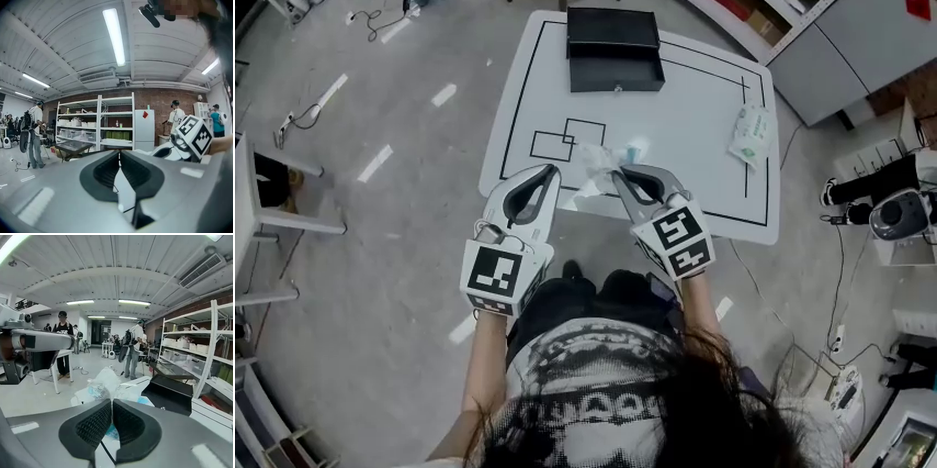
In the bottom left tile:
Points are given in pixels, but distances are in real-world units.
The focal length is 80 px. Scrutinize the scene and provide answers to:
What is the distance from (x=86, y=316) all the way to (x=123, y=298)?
3296mm

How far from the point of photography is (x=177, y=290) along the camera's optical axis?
2.191 meters

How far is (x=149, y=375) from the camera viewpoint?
8.446 ft

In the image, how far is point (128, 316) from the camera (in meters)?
5.222

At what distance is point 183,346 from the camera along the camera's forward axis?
6.355 ft

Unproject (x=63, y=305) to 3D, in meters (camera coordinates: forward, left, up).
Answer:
(3.955, 3.026, 2.711)

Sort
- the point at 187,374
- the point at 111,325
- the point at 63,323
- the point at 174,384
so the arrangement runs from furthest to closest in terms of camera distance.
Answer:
the point at 111,325 > the point at 63,323 > the point at 187,374 > the point at 174,384

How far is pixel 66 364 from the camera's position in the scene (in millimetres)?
1906

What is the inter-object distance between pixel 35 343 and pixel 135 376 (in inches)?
92.38

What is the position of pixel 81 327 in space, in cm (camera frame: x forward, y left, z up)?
(526.8, 232.7, 166.0)

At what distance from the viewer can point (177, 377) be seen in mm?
1076

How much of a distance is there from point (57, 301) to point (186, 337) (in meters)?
5.644

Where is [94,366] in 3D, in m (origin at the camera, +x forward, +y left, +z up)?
(2.874, 0.787, -0.551)

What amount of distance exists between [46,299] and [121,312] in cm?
449.4

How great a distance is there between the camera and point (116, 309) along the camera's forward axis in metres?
5.054

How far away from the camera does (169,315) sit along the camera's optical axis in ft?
11.463

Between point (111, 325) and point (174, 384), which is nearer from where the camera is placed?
point (174, 384)

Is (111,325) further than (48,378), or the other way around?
(111,325)

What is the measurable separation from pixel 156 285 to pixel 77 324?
468.5cm

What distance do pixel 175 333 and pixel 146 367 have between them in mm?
1688

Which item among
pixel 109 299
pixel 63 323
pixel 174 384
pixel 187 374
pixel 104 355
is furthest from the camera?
pixel 104 355

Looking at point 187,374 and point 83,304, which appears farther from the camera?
point 83,304

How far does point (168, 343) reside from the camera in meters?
2.480
